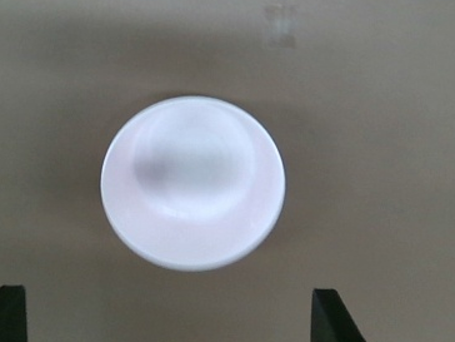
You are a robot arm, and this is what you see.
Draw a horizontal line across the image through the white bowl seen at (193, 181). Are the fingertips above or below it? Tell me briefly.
The fingertips appear below the white bowl seen at (193, 181) in the image.
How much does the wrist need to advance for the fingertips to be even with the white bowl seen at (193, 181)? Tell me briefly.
Looks like 0.199 meters.
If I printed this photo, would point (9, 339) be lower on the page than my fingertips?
Yes.
